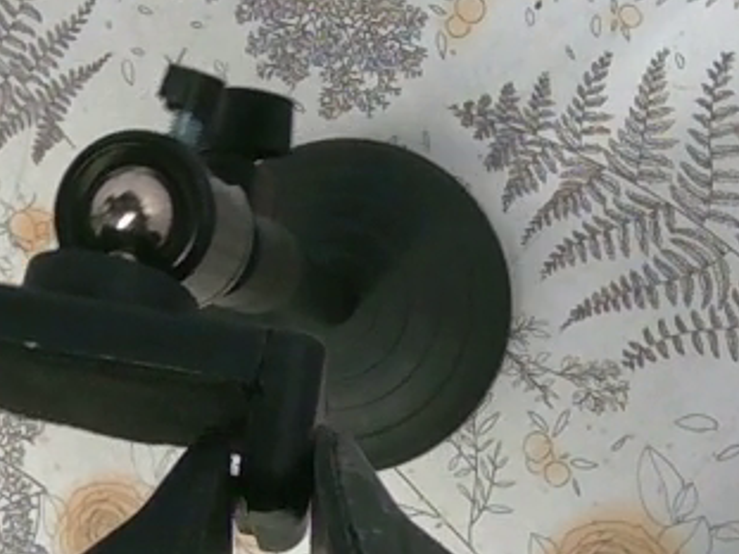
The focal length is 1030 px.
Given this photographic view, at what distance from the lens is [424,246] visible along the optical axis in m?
0.335

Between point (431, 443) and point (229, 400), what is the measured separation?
0.206 metres

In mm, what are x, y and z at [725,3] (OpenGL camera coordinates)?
(114, 88, -348)

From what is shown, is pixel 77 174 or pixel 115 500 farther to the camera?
pixel 115 500

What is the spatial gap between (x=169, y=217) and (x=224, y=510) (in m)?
0.055

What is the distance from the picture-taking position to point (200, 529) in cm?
10.2

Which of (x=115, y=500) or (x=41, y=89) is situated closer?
(x=115, y=500)

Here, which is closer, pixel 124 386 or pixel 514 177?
pixel 124 386

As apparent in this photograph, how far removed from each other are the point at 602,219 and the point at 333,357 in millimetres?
99

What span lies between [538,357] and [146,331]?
0.224 meters

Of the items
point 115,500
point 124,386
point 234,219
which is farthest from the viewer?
point 115,500

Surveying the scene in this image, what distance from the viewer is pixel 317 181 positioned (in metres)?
0.340

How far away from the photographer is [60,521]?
1.189 feet

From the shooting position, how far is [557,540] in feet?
1.099

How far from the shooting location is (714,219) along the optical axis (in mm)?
340

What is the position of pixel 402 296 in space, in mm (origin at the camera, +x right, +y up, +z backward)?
(10, -6, -333)

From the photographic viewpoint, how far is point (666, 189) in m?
0.343

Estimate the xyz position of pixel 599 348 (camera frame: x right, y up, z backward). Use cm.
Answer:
(7.4, -2.4, -34.1)

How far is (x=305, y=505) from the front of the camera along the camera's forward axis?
0.445ft

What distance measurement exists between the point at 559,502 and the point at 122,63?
22.1cm

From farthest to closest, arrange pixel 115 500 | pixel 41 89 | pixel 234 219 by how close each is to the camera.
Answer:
1. pixel 41 89
2. pixel 115 500
3. pixel 234 219

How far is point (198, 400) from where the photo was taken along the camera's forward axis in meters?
0.140

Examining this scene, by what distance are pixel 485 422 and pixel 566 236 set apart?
67 mm
